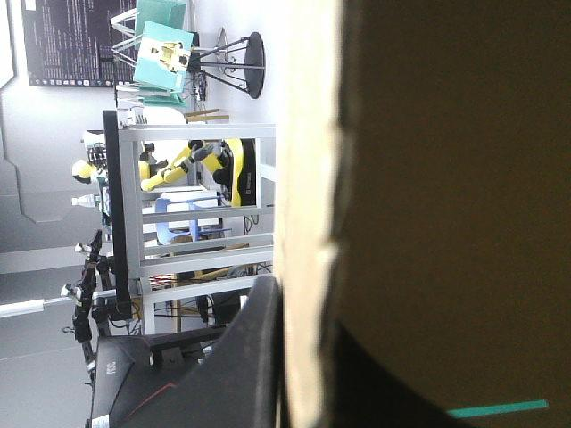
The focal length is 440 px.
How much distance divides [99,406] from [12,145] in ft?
14.575

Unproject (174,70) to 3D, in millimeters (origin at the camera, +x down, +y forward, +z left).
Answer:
(-820, 2994, 726)

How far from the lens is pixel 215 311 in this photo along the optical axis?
222.5cm

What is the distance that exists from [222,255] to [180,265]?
208 millimetres

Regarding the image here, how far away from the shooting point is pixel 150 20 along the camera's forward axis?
298.3 cm

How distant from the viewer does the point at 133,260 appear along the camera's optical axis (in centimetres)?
179.6

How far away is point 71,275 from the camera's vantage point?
4.854 metres

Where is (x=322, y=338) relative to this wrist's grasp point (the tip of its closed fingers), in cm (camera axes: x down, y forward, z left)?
(-0.4, -3.6, -0.6)

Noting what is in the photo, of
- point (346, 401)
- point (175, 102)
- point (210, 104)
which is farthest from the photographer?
point (210, 104)

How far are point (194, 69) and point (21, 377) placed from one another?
2681mm

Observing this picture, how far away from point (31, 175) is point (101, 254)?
10.490 ft

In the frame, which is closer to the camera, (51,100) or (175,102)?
(175,102)

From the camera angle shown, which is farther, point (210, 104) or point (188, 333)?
point (210, 104)

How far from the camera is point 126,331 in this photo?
193.3 cm

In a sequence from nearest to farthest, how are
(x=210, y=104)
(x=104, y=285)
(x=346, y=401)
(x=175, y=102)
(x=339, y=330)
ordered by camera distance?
(x=346, y=401)
(x=339, y=330)
(x=104, y=285)
(x=175, y=102)
(x=210, y=104)

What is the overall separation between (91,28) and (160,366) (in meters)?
4.465

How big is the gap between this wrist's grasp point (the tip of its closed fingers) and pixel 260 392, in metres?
0.054

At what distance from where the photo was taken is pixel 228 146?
3.349 m

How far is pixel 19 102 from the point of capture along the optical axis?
4.770 m

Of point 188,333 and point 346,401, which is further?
point 188,333

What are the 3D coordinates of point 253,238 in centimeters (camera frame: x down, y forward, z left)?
(29.6, 278.7, 17.8)

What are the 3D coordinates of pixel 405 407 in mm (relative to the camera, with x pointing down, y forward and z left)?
(30, 62, -17)

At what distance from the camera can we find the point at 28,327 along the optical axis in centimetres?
387.7

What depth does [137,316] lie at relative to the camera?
1927mm

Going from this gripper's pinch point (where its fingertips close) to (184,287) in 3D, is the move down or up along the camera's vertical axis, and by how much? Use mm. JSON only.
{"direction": "down", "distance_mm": 404}

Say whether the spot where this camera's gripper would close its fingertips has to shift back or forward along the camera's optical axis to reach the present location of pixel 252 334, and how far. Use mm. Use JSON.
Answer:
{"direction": "back", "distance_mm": 34}

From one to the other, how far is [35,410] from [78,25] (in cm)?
378.5
